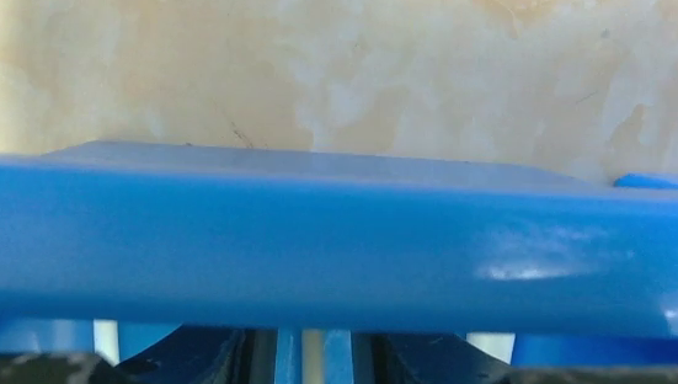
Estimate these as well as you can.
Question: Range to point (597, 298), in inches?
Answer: 2.5 inches.

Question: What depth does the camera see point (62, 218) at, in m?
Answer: Roughly 0.056 meters from the viewpoint.

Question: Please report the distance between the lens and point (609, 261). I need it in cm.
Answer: 6.3 centimeters, roughly.

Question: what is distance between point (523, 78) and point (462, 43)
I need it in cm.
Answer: approx 2.0 centimeters

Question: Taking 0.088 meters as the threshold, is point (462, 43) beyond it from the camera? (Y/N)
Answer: Y.

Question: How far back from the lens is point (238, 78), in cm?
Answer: Roughly 14.4 centimeters from the viewpoint.

